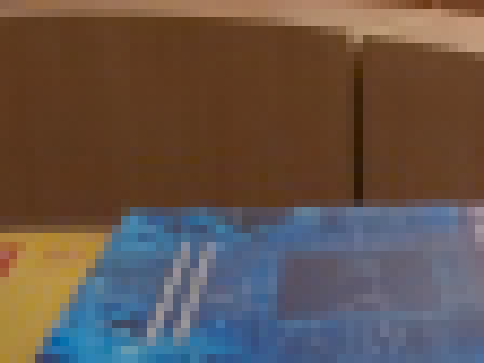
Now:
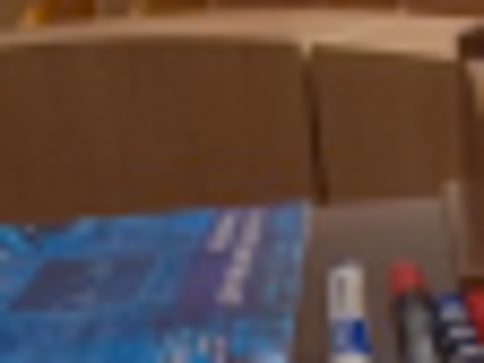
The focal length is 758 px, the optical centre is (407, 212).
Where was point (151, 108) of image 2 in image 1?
[179, 90]
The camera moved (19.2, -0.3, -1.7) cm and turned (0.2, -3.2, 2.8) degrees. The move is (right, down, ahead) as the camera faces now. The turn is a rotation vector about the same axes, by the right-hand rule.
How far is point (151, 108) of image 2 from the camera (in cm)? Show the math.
Match in image 1: (179, 90)
Lens distortion: too large to triangulate
Depth ≈ 196.3 cm
